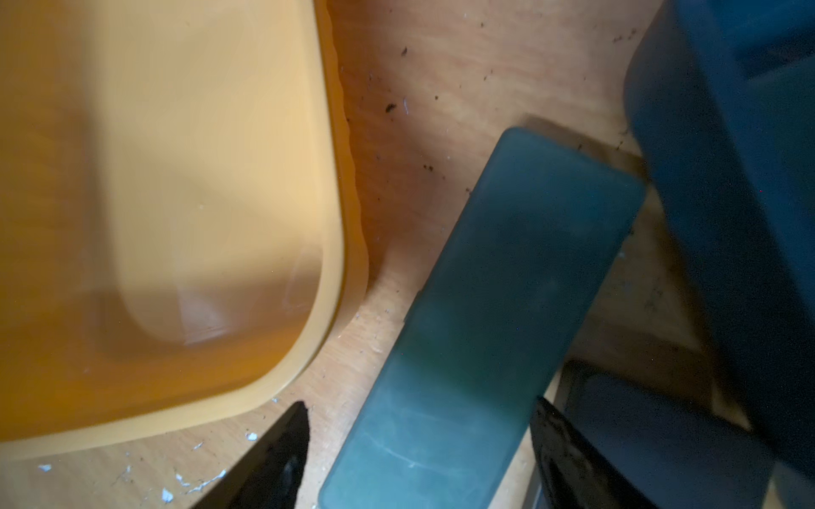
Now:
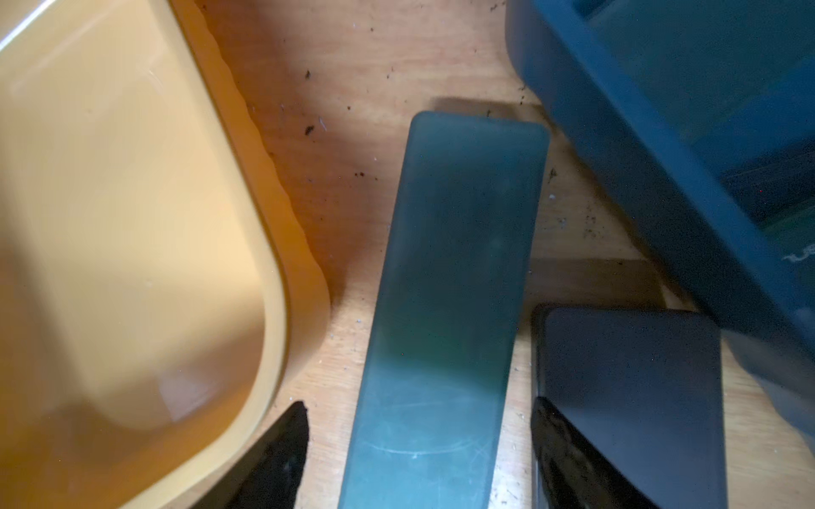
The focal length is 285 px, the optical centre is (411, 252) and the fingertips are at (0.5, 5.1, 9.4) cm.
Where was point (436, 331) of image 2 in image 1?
[468, 354]
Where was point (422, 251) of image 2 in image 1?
[476, 270]
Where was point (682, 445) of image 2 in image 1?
out of view
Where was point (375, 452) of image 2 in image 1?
[374, 446]
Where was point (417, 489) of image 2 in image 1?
[404, 498]
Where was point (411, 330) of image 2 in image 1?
[442, 341]
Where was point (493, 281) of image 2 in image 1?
[543, 325]
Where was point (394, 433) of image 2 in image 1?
[396, 436]
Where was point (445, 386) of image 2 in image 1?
[462, 409]
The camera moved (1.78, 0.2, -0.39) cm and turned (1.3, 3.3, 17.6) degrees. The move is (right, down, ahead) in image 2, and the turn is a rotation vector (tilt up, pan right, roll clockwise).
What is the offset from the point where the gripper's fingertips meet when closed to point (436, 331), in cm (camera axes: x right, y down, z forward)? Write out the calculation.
In image 1: (468, 354)
Lens distortion: small
Without the rotation = (468, 354) rotated by (-1.3, -3.3, -17.6) degrees = (481, 340)
Disparity in x = 481 − 436 = 45 px
Pixels from centre = 481 − 411 = 70 px
Depth = (focal length × move right − pixels from centre × move ahead) ÷ disparity = (285 × 1.78 − 70 × (-0.39)) ÷ 45 = (507.3 − (-27.3)) ÷ 45 = 534.6 ÷ 45 = 11.9 cm
Right of the camera ≈ 1.0 cm
Down from the camera ≈ 3.1 cm
From the fingertips = (right, down, depth) − fingertips = (1.0, 3.1, 11.9) − (0.5, 5.1, 9.4) = (0.5, -2.0, 2.5) cm
If I closed now, would that point be between the fingertips? no
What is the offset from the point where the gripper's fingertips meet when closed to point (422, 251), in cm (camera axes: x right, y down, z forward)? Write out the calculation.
In image 1: (476, 270)
Lens distortion: small
Without the rotation = (476, 270) rotated by (-1.3, -3.3, -17.6) degrees = (463, 258)
Disparity in x = 463 − 422 = 41 px
Pixels from centre = 463 − 411 = 52 px
Depth = (focal length × move right − pixels from centre × move ahead) ÷ disparity = (285 × 1.78 − 52 × (-0.39)) ÷ 41 = (507.3 − (-20.28)) ÷ 41 = 527.58 ÷ 41 = 12.9 cm
Right of the camera = (x − centre x) × depth ÷ focal length = (422 − 411) × 12.9 ÷ 285 = 0.5 cm
Down from the camera = (y − centre y) × depth ÷ focal length = (251 − 252) × 12.9 ÷ 285 = 0.0 cm
From the fingertips = (right, down, depth) − fingertips = (0.5, 0.0, 12.9) − (0.5, 5.1, 9.4) = (0.0, -5.1, 3.5) cm
If I closed now, would that point be between the fingertips? no
